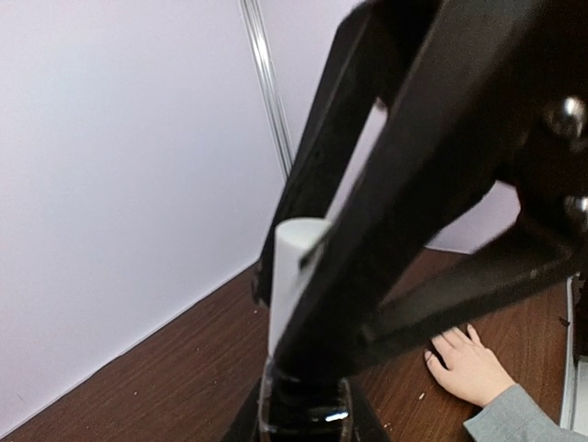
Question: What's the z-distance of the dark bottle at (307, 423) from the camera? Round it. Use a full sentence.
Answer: The distance between the camera and the dark bottle at (307, 423) comes out to 6 cm.

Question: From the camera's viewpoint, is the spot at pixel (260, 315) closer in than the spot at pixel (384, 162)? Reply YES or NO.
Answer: NO.

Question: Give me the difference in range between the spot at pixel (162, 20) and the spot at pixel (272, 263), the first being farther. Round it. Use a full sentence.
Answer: The difference in camera distance, the spot at pixel (162, 20) minus the spot at pixel (272, 263), is 49 cm.

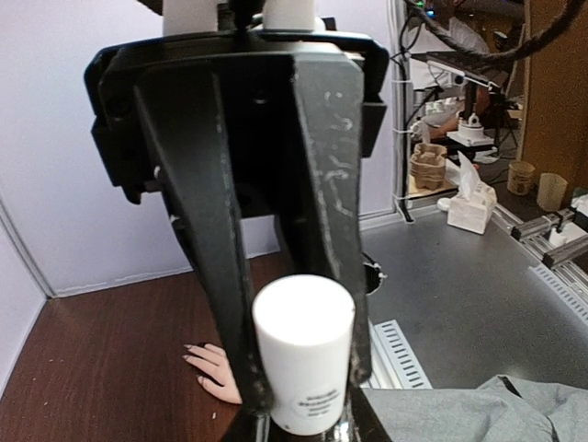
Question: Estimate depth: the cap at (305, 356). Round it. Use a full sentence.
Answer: The camera is separated from the cap at (305, 356) by 4 cm.

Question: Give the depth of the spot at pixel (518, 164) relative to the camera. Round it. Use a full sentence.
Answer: Looking through the camera, the spot at pixel (518, 164) is about 225 cm away.

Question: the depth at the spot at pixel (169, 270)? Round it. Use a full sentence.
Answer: The distance between the lens and the spot at pixel (169, 270) is 70 cm.

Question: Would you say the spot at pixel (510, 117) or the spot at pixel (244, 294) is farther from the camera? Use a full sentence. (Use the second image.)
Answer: Comparing the spot at pixel (244, 294) and the spot at pixel (510, 117), the more distant object is the spot at pixel (510, 117).

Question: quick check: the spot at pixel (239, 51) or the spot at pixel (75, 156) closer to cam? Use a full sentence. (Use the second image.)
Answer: Of the spot at pixel (239, 51) and the spot at pixel (75, 156), the shallower in depth is the spot at pixel (239, 51).

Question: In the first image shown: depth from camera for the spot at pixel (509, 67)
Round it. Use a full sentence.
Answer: The spot at pixel (509, 67) has a depth from the camera of 3 cm.

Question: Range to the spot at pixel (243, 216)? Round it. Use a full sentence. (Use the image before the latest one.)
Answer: The image puts the spot at pixel (243, 216) at a depth of 80 cm.

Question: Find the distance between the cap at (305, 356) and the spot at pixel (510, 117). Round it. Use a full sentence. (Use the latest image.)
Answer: Measured in 3D, the distance from the cap at (305, 356) to the spot at pixel (510, 117) is 438 cm.

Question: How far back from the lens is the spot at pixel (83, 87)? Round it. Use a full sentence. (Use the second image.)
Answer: The distance between the lens and the spot at pixel (83, 87) is 48 cm.

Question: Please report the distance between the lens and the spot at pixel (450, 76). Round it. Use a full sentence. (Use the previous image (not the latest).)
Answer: The depth of the spot at pixel (450, 76) is 3 cm.

